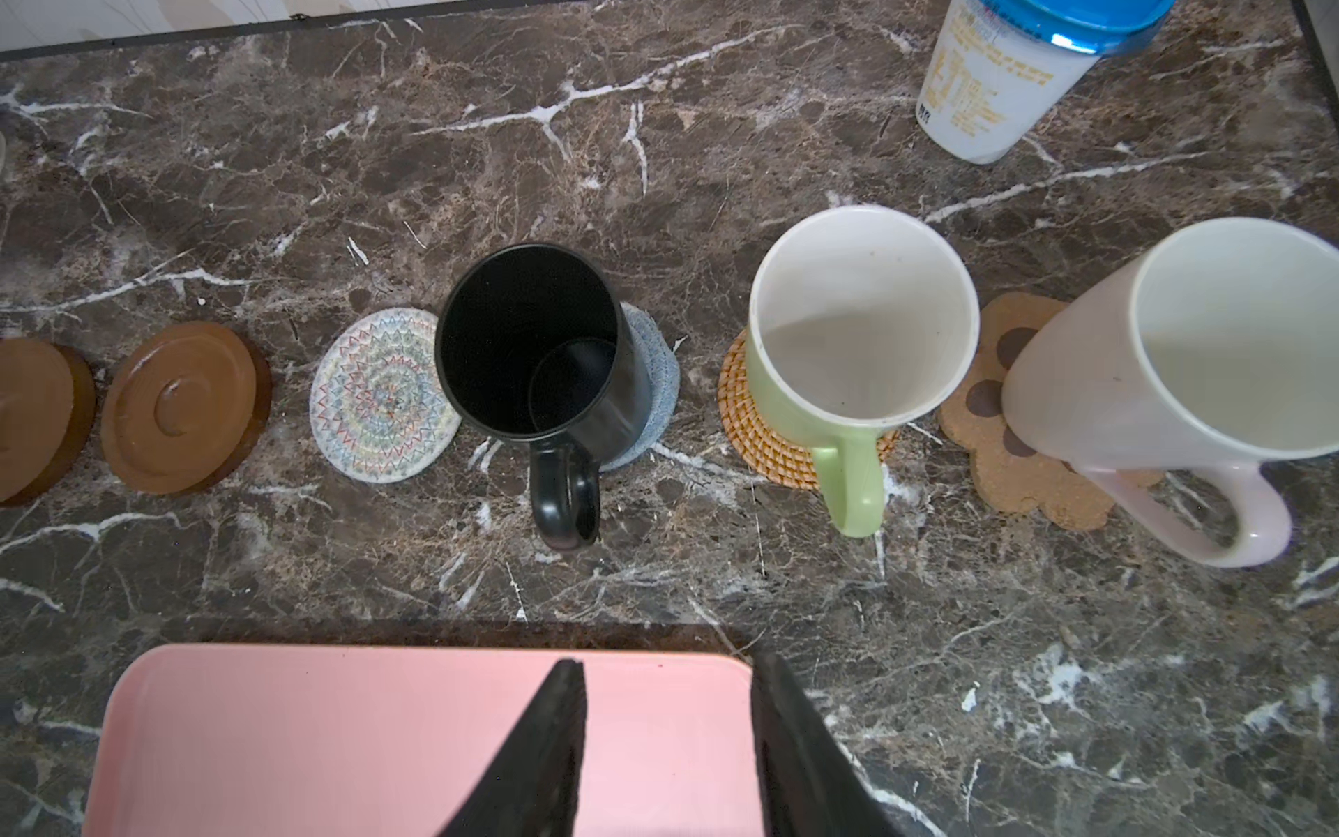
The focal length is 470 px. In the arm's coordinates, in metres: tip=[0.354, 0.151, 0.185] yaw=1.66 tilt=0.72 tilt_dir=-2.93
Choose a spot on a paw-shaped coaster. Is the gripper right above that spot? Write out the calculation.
Paw-shaped coaster: pixel (994, 428)
Spot straight below the gripper: (702, 594)
Gap right in the image ≈ 0.163 m
Gap up in the image ≈ 0.086 m
Image right, in the arm's axes = (cos(yaw), sin(yaw)) = (cos(1.66), sin(1.66)) = (-0.089, 0.996)
Image up, in the arm's axes = (-sin(yaw), cos(yaw)) = (-0.996, -0.089)
Move = gap right × image right + gap up × image up = 0.163 × (-0.089, 0.996) + 0.086 × (-0.996, -0.089) = (-0.100, 0.155) m
Goal = tip + move = (0.354, 0.151) + (-0.100, 0.155) = (0.254, 0.306) m
Length of the move = √((-0.100)² + 0.155²) = 0.184 m
Lined up (within 0.02 m)? 0.184 ≥ 0.02, so no
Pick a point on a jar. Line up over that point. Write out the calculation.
Jar: pixel (1015, 73)
Spot straight below the gripper: (702, 594)
Gap right in the image ≈ 0.163 m
Gap up in the image ≈ 0.243 m
Image right, in the arm's axes = (cos(yaw), sin(yaw)) = (cos(1.66), sin(1.66)) = (-0.089, 0.996)
Image up, in the arm's axes = (-sin(yaw), cos(yaw)) = (-0.996, -0.089)
Move = gap right × image right + gap up × image up = 0.163 × (-0.089, 0.996) + 0.243 × (-0.996, -0.089) = (-0.257, 0.141) m
Goal = tip + move = (0.354, 0.151) + (-0.257, 0.141) = (0.097, 0.292) m
Length of the move = √((-0.257)² + 0.141²) = 0.293 m
Lined up before moving (within 0.02 m)? 0.293 ≥ 0.02, so no
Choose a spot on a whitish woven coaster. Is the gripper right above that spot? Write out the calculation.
Whitish woven coaster: pixel (380, 395)
Spot straight below the gripper: (702, 594)
Gap right in the image ≈ -0.204 m
Gap up in the image ≈ 0.110 m
Image right, in the arm's axes = (cos(yaw), sin(yaw)) = (cos(1.66), sin(1.66)) = (-0.089, 0.996)
Image up, in the arm's axes = (-sin(yaw), cos(yaw)) = (-0.996, -0.089)
Move = gap right × image right + gap up × image up = -0.204 × (-0.089, 0.996) + 0.110 × (-0.996, -0.089) = (-0.091, -0.213) m
Goal = tip + move = (0.354, 0.151) + (-0.091, -0.213) = (0.263, -0.062) m
Length of the move = √((-0.091)² + (-0.213)²) = 0.232 m
Lined up (within 0.02 m)? 0.232 ≥ 0.02, so no
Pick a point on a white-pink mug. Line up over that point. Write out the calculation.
White-pink mug: pixel (1195, 340)
Spot straight below the gripper: (702, 594)
Gap right in the image ≈ 0.221 m
Gap up in the image ≈ 0.110 m
Image right, in the arm's axes = (cos(yaw), sin(yaw)) = (cos(1.66), sin(1.66)) = (-0.089, 0.996)
Image up, in the arm's axes = (-sin(yaw), cos(yaw)) = (-0.996, -0.089)
Move = gap right × image right + gap up × image up = 0.221 × (-0.089, 0.996) + 0.110 × (-0.996, -0.089) = (-0.129, 0.210) m
Goal = tip + move = (0.354, 0.151) + (-0.129, 0.210) = (0.225, 0.361) m
Length of the move = √((-0.129)² + 0.210²) = 0.246 m
Lined up before moving (within 0.02 m)? 0.246 ≥ 0.02, so no
